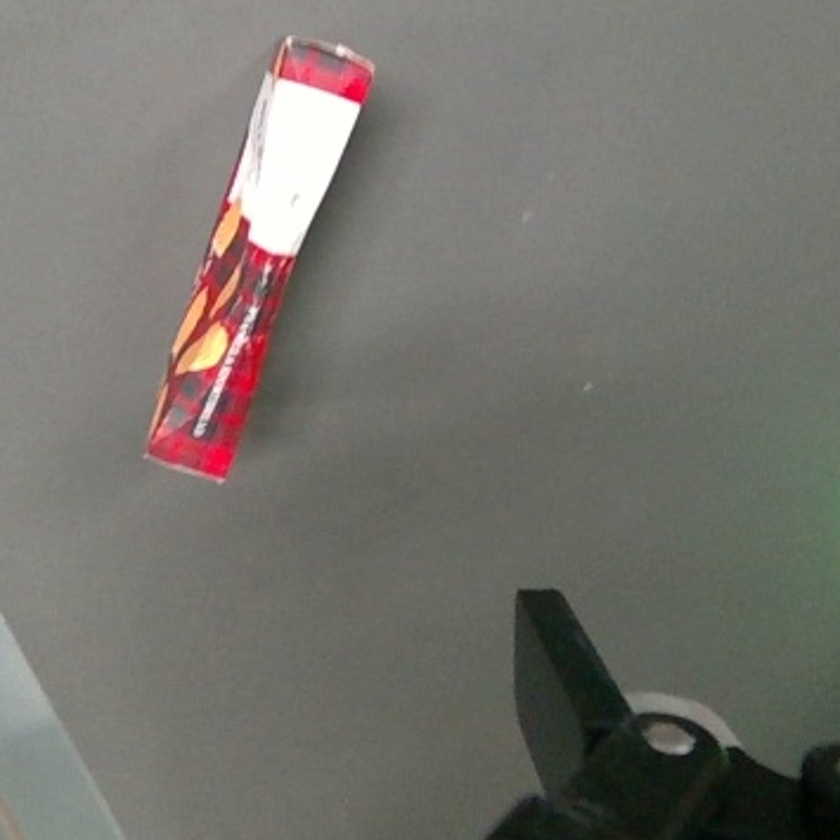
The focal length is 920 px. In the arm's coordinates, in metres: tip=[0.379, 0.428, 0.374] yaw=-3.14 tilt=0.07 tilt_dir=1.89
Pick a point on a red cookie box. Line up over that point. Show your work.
Red cookie box: at (259, 256)
Where the gripper would land: (265, 295)
Error right in the picture ≈ -0.003 m
Error up in the picture ≈ 0.017 m
Picture right, in the arm's axes = (cos(yaw), sin(yaw)) = (cos(-3.14), sin(-3.14)) = (-1.000, -0.002)
Picture up, in the arm's axes = (-sin(yaw), cos(yaw)) = (0.002, -1.000)
Move = error right × picture right + error up × picture up = -0.003 × (-1.000, -0.002) + 0.017 × (0.002, -1.000) = (0.003, -0.017) m
Goal = tip + move = (0.379, 0.428) + (0.003, -0.017) = (0.382, 0.411) m
Length of the move = √(0.003² + (-0.017)²) = 0.017 m
Lined up already (within 0.02 m)? 0.017 < 0.02, so yes
